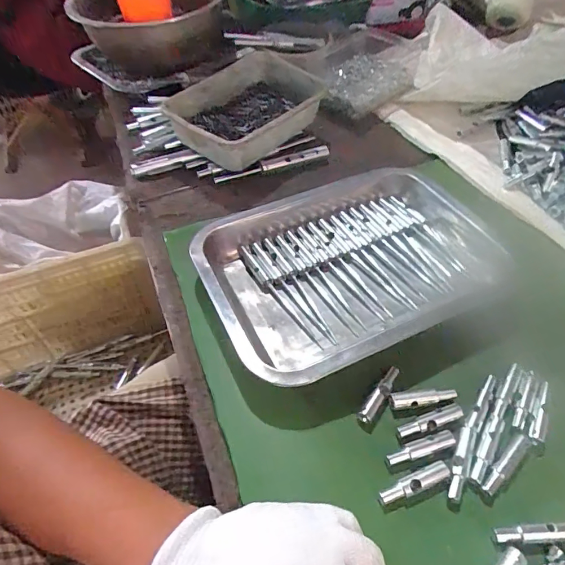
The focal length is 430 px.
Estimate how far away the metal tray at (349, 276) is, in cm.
38.9
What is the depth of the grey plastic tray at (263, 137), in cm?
52.6
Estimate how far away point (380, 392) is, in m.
0.32
